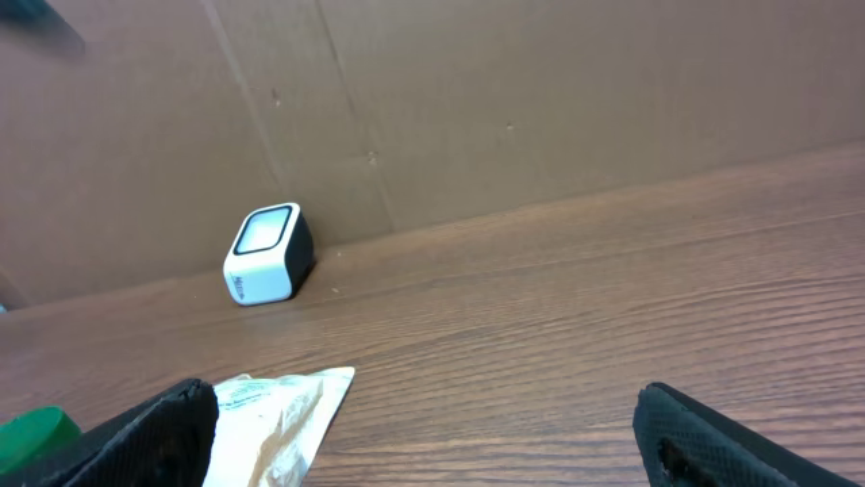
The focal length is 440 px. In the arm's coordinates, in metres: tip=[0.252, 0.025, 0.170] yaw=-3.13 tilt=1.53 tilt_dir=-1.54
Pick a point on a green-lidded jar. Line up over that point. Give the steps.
Green-lidded jar: pixel (43, 428)
Going straight down, the gripper lands: below the picture
Gap right in the picture: about -0.293 m
Gap up in the picture: about 0.130 m
Picture right, in the arm's axes = (cos(yaw), sin(yaw)) = (cos(-3.13), sin(-3.13)) = (-1.000, -0.012)
Picture up, in the arm's axes = (-sin(yaw), cos(yaw)) = (0.012, -1.000)
Move = gap right * picture right + gap up * picture up = -0.293 * (-1.000, -0.012) + 0.130 * (0.012, -1.000) = (0.295, -0.126) m
New position = tip + move = (0.252, 0.025) + (0.295, -0.126) = (0.547, -0.101) m
Distance to move = sqrt(0.295^2 + (-0.126)^2) = 0.321 m
Lined up to begin with (within 0.02 m)? 0.321 >= 0.02, so no
